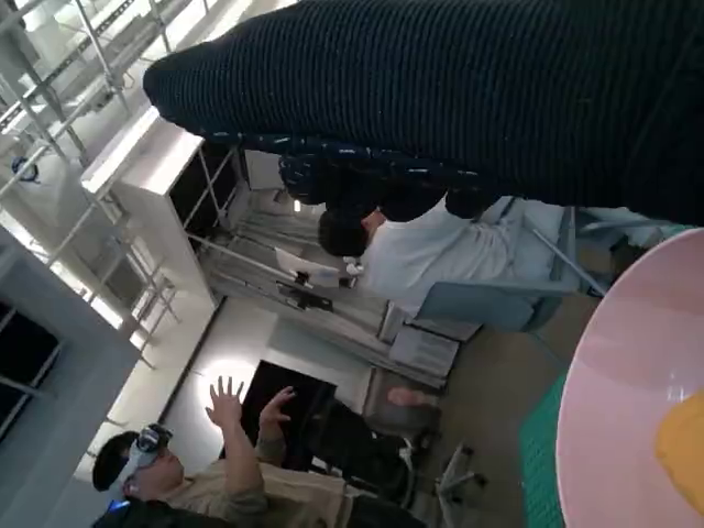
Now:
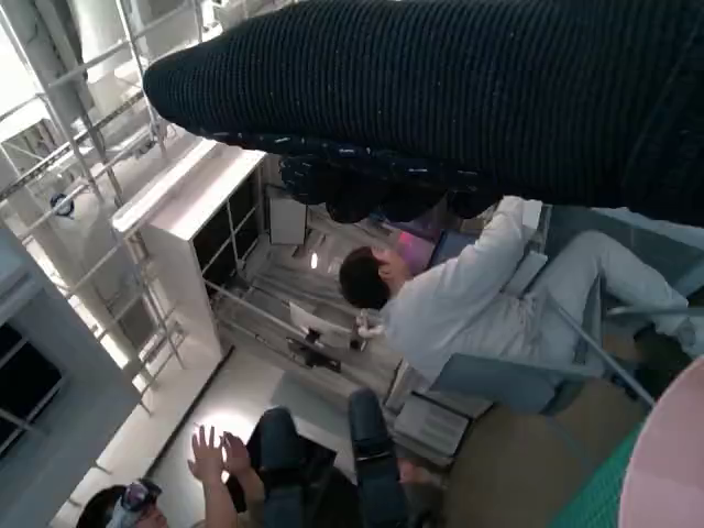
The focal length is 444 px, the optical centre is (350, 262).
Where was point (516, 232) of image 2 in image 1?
hidden
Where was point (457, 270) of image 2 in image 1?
hidden
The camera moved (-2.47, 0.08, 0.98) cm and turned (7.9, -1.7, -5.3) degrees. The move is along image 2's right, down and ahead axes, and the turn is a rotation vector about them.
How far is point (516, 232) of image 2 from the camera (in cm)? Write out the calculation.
Same point in image 1: hidden, so can't triangulate
Depth ≈ 124.9 cm
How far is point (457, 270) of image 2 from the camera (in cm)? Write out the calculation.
Same point in image 1: hidden, so can't triangulate
Depth ≈ 130.0 cm
